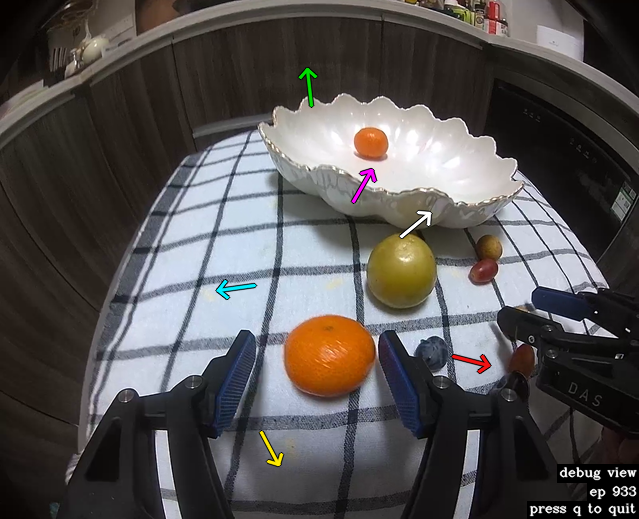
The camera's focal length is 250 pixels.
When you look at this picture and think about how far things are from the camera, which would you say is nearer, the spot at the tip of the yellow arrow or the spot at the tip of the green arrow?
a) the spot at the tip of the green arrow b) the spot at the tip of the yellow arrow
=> b) the spot at the tip of the yellow arrow
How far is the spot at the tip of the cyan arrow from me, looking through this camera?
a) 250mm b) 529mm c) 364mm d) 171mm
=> d) 171mm
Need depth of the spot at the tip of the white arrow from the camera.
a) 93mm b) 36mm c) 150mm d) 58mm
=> c) 150mm
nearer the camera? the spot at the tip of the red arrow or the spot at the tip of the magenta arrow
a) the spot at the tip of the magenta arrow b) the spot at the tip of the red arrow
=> b) the spot at the tip of the red arrow
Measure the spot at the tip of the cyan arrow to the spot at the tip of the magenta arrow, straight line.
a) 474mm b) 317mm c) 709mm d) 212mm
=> d) 212mm
